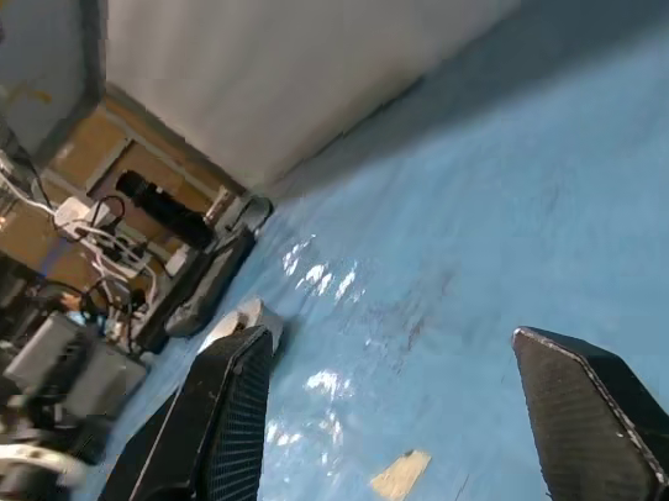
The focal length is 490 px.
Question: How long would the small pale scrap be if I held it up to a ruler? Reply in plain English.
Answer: 2.3 cm end to end.

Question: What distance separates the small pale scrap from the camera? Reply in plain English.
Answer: 20.2 cm, roughly.

